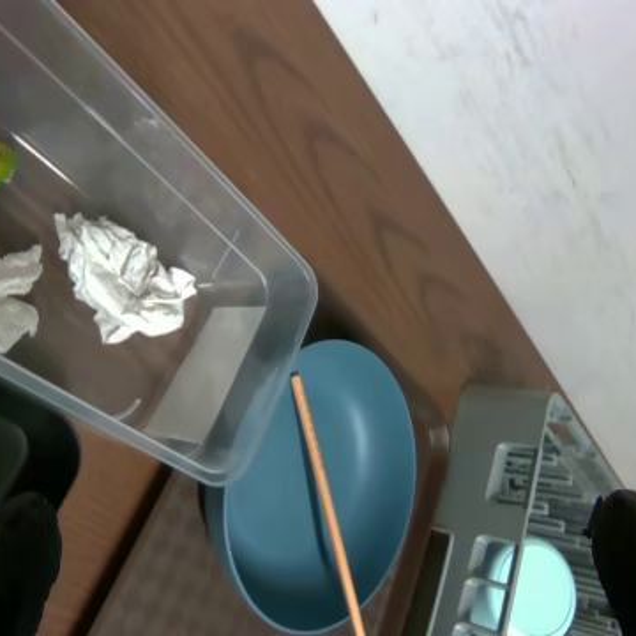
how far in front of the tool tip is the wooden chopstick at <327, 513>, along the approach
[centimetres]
26.2
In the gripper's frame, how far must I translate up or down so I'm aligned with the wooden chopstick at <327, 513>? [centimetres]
down by 25.7
